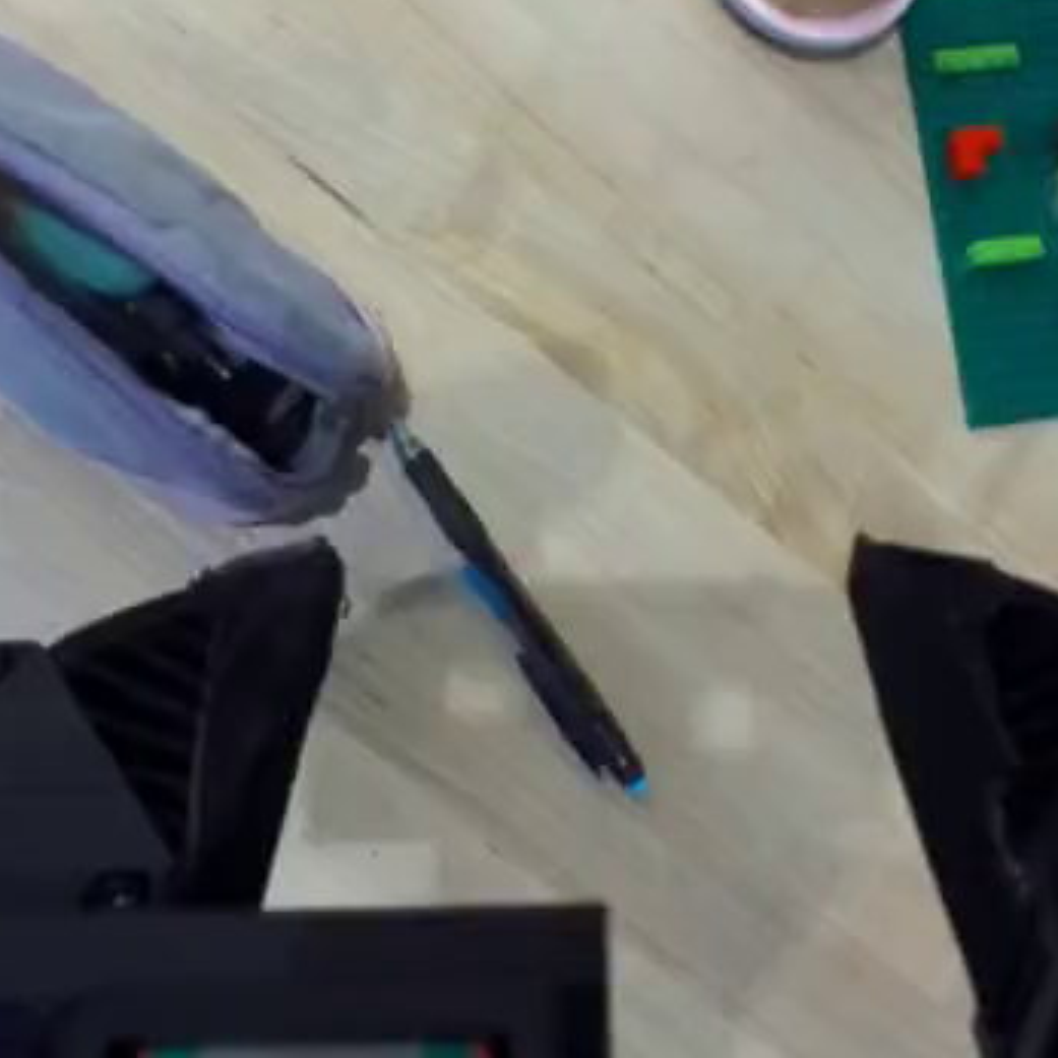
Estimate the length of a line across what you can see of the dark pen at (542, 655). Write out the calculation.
Real span ~ 14.4 cm
Edges: (391, 430), (637, 798)
Span in the image = sqrt((637 - 391)**2 + (798 - 430)**2) = 443 px
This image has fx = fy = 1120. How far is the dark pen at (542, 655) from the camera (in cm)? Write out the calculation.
Distance from the camera = focal length * real span / span in the image = 1120 * 14.4 / 443 = 36.4 cm
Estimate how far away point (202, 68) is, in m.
0.366
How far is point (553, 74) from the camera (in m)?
0.384
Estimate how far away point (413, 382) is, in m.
0.368
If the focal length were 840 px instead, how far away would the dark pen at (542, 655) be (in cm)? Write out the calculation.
Distance from the camera = focal length * real span / span in the image = 840 * 14.4 / 443 = 27.3 cm
